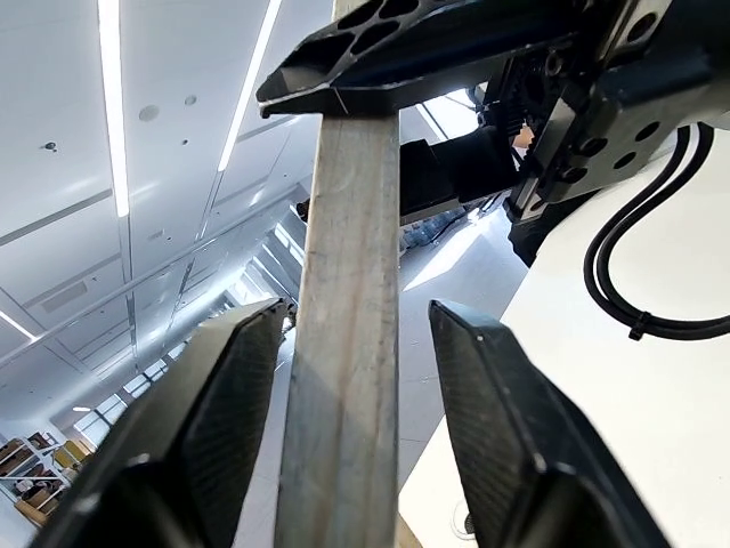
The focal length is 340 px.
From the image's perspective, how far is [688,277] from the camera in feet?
1.587

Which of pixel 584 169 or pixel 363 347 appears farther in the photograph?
pixel 584 169

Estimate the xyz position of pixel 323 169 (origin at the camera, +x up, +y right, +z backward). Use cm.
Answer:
(3.5, -1.2, -9.9)

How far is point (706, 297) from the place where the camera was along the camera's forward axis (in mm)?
435

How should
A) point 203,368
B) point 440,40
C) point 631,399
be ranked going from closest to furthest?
point 203,368 → point 440,40 → point 631,399

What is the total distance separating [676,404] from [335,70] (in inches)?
17.75

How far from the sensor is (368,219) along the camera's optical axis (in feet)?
0.313

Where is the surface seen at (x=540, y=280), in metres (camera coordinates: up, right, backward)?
(0.025, 0.390, -0.772)

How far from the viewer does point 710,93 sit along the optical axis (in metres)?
0.103

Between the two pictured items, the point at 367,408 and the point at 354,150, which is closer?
the point at 367,408

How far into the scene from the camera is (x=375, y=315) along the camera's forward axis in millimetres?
85

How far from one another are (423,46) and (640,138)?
74 millimetres

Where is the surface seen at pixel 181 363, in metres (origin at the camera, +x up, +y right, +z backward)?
(-0.013, -0.034, -0.064)

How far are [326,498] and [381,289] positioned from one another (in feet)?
0.156

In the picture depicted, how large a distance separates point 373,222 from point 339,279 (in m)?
0.019

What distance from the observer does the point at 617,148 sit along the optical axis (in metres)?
0.108

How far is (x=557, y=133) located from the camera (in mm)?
109

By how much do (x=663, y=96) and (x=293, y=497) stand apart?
5.62 inches

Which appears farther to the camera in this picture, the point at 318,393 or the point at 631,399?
the point at 631,399

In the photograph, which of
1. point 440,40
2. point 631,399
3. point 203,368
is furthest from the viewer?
point 631,399

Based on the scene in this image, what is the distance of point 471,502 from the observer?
0.238ft

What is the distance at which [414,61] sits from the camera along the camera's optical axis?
0.094 metres

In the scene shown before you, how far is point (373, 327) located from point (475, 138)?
0.100 metres
